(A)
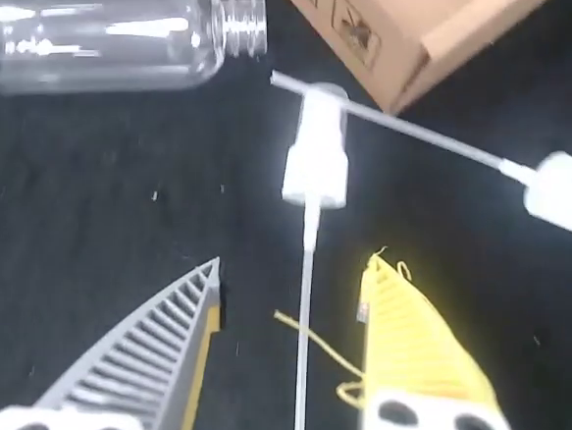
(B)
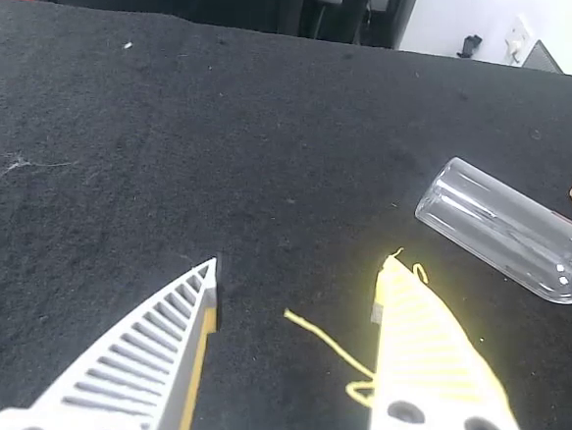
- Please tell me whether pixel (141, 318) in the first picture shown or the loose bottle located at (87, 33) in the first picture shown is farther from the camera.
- The loose bottle located at (87, 33) in the first picture shown
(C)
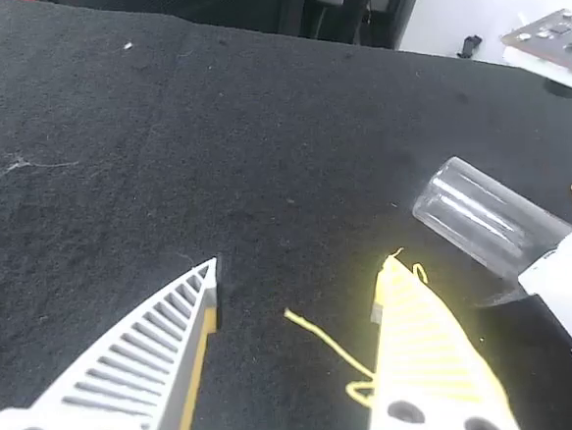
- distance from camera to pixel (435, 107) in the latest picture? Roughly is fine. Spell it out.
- Thirty-six centimetres
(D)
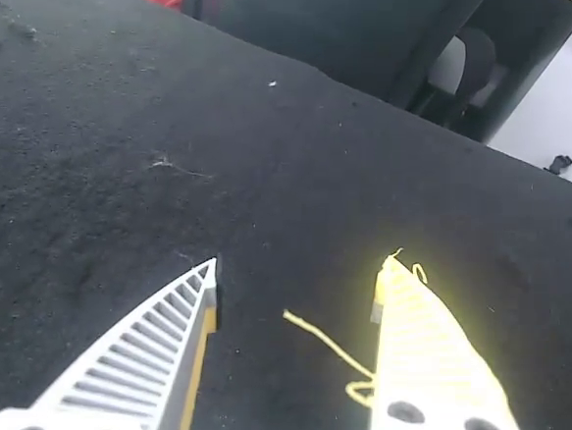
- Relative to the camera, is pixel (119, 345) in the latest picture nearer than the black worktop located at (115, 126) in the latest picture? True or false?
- True
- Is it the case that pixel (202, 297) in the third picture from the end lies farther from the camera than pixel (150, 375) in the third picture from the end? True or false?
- True
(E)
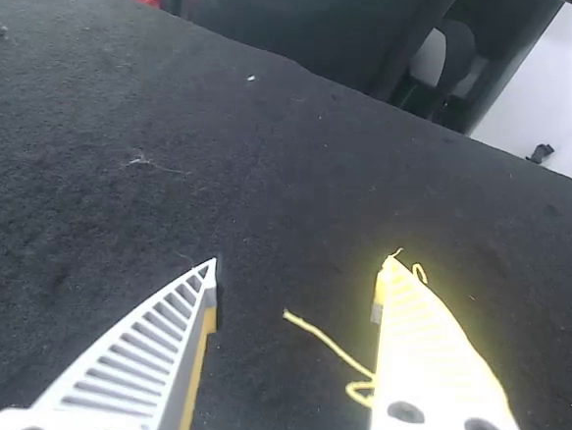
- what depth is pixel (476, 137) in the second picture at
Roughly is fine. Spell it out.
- Thirty-five centimetres
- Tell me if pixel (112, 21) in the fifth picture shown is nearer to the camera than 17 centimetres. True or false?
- False
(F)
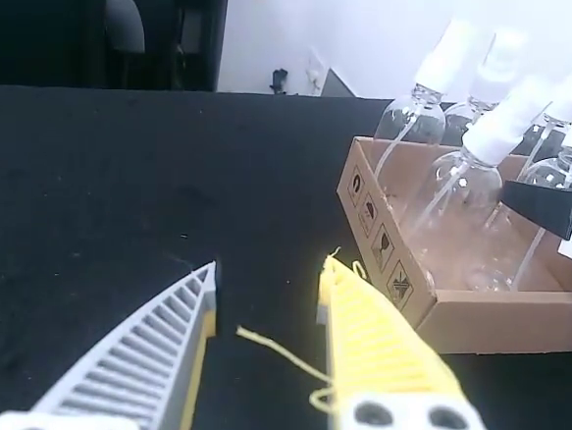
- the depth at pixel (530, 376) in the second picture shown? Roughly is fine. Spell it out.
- Twenty-two centimetres
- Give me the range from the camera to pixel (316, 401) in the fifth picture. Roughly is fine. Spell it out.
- Twenty-one centimetres
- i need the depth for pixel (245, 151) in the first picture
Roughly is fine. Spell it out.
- Eighteen centimetres
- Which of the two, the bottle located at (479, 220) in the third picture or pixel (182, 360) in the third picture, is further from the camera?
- The bottle located at (479, 220) in the third picture
